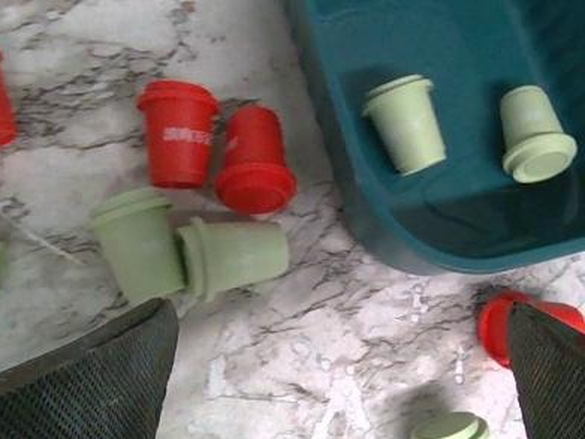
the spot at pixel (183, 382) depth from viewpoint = 25.6 cm.
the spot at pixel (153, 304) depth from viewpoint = 13.9 cm.
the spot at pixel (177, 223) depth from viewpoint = 27.5 cm.
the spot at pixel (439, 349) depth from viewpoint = 27.8 cm.
